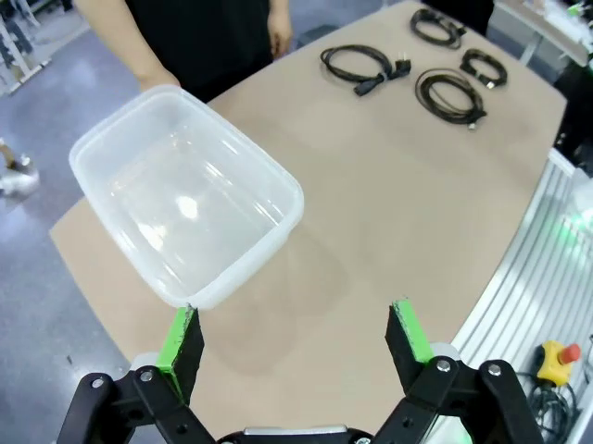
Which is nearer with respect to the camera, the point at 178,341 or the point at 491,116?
the point at 178,341

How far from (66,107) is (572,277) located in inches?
110.16

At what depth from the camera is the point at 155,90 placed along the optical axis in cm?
48.0

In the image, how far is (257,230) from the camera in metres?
0.495

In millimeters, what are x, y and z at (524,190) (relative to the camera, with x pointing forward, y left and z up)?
(558, -455, 74)

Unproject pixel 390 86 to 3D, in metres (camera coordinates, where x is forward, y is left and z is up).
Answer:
(0.660, -0.203, 0.303)

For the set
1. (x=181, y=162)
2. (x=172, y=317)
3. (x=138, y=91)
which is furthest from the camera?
(x=138, y=91)

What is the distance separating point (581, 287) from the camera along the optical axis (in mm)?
621

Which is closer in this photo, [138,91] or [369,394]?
[369,394]

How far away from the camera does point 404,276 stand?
47.7cm

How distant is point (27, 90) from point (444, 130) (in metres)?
3.064

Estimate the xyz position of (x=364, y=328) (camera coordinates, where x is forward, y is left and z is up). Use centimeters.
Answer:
(44.1, -9.4, -13.9)

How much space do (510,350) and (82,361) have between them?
155.6cm

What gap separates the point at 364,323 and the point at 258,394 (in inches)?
6.83

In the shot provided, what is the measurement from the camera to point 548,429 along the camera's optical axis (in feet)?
1.540

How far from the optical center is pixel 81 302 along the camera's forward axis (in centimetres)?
130.9

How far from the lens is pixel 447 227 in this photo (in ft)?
1.690

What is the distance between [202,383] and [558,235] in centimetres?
86.8

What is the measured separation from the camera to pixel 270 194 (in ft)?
1.507

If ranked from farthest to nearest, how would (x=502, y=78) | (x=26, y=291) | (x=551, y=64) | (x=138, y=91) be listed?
(x=551, y=64) > (x=138, y=91) > (x=26, y=291) > (x=502, y=78)

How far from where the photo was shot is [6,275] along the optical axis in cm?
133.7

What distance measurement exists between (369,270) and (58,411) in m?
1.518

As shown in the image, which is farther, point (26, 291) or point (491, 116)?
point (26, 291)
